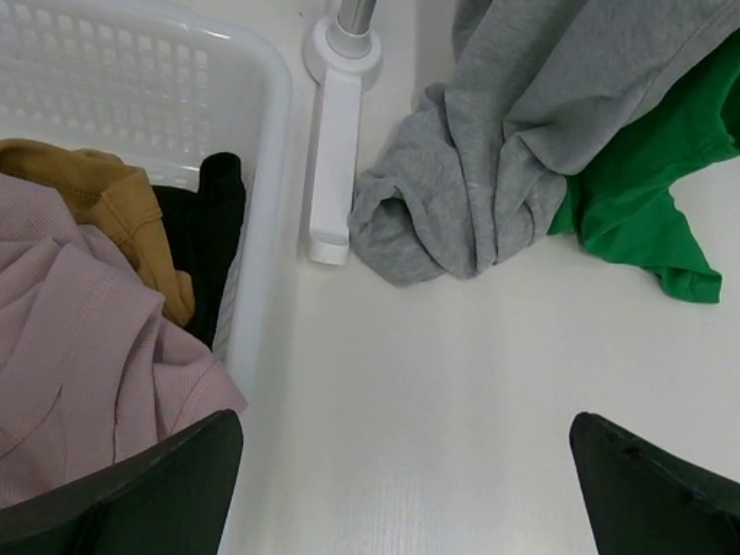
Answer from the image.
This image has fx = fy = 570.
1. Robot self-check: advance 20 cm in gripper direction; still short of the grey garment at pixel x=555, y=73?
yes
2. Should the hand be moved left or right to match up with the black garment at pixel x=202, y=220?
left
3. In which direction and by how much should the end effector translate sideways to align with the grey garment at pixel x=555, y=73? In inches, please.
3.6 in to the right
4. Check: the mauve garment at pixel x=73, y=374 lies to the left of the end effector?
yes
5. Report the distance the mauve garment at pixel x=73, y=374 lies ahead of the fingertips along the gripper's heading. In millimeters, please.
around 66 mm
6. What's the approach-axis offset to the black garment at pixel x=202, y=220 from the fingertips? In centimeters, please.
around 17.2 cm
